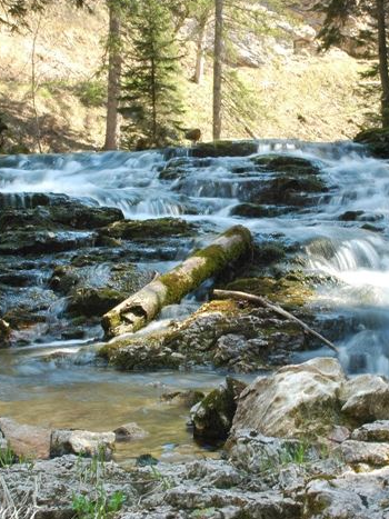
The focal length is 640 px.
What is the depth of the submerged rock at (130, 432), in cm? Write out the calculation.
Edge pixels: (115, 437), (147, 431)
Physical span: about 18.8 cm
Apparent span = sqrt((147 - 115)^2 + (437 - 431)^2) = 33 px
Depth = focal length * physical span / apparent span = 640 * 18.8 / 33 = 364.6 cm
